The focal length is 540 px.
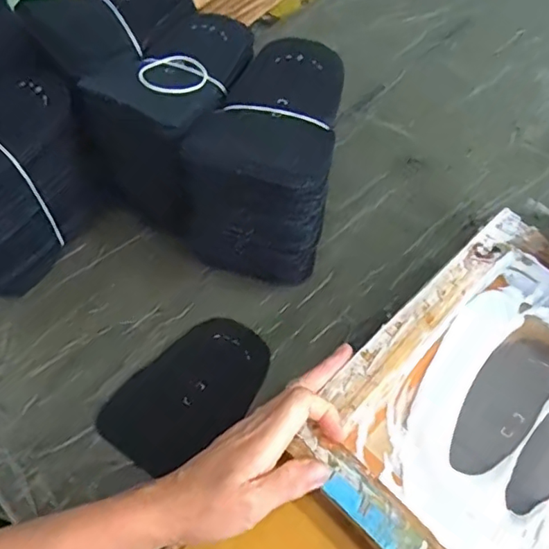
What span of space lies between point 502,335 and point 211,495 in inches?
9.84

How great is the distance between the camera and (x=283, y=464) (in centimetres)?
34.0

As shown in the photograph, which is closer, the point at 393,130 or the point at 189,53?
the point at 189,53

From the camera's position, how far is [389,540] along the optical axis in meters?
0.32

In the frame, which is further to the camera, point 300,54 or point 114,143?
point 114,143

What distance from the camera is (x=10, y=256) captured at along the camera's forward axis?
1.565ft

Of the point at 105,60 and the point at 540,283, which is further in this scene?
the point at 105,60

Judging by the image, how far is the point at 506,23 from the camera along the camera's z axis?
0.72 metres

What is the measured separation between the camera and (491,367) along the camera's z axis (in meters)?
0.41

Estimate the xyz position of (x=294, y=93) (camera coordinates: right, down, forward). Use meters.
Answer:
(0.016, -0.149, 0.445)

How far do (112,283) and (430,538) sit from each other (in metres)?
0.35

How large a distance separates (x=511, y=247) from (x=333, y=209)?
7.30 inches

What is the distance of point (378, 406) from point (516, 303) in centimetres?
14.4

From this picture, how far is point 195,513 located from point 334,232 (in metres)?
0.31

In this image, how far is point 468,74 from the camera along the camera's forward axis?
0.67 meters

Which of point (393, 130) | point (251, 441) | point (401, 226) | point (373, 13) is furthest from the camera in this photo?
point (373, 13)

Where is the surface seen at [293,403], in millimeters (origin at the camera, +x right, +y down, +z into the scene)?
(12, 82, 346)

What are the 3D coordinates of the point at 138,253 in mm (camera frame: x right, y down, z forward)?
(-135, -21, 537)

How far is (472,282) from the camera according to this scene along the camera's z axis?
1.377ft

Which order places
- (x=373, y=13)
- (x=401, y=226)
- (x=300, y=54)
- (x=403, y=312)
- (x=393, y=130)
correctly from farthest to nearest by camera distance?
(x=373, y=13)
(x=393, y=130)
(x=401, y=226)
(x=300, y=54)
(x=403, y=312)

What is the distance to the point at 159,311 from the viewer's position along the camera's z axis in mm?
501

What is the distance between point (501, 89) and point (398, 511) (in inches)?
20.73

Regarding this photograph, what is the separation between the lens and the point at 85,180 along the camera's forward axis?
505mm
